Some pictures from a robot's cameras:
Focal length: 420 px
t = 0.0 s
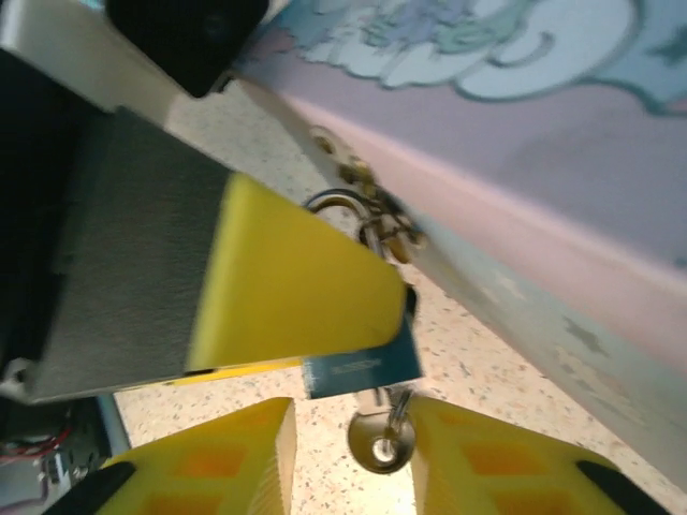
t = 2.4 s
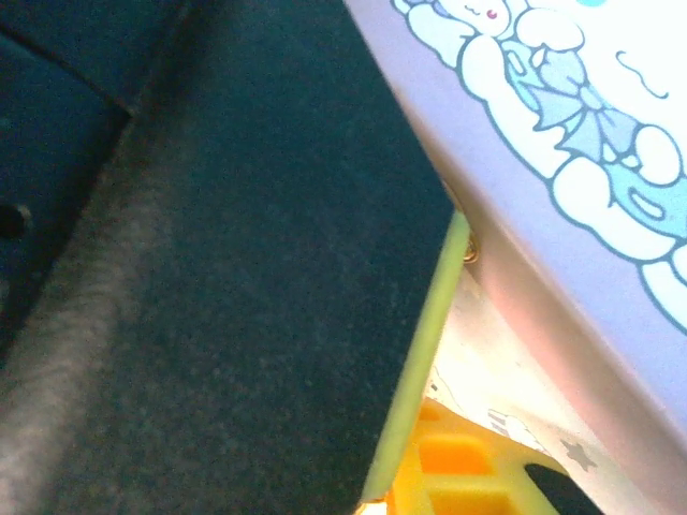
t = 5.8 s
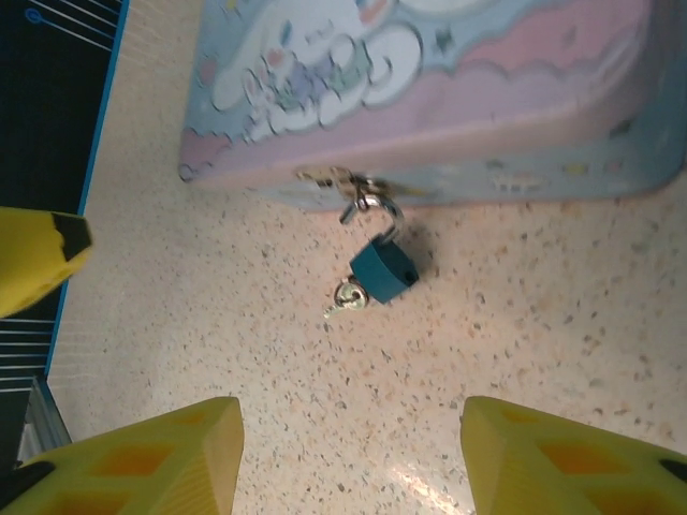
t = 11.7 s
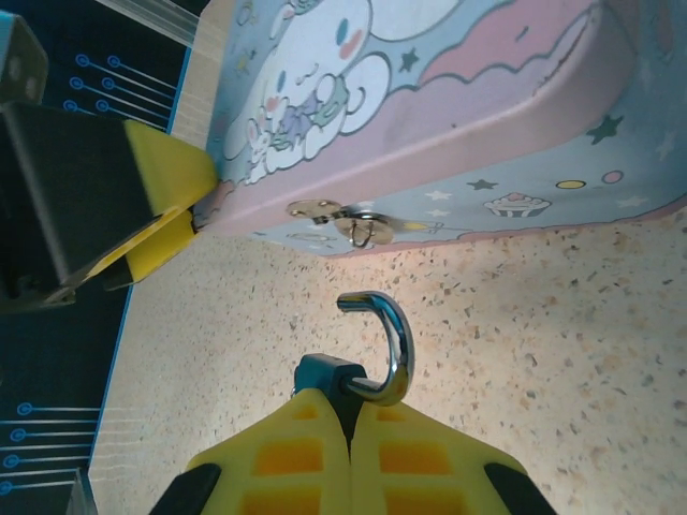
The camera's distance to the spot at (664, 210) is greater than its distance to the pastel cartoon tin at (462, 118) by 1.3 inches.
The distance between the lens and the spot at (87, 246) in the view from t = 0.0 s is 3.2 inches.
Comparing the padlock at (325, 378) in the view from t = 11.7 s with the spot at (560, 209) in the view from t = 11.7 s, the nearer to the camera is the padlock at (325, 378) in the view from t = 11.7 s.
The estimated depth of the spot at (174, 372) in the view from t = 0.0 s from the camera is 2.8 inches.
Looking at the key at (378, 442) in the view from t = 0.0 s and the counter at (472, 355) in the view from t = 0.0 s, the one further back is the counter.
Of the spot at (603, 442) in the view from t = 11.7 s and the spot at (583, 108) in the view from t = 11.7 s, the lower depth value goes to the spot at (583, 108) in the view from t = 11.7 s.
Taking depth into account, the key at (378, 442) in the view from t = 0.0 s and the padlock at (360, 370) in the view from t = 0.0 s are 0.6 inches apart.
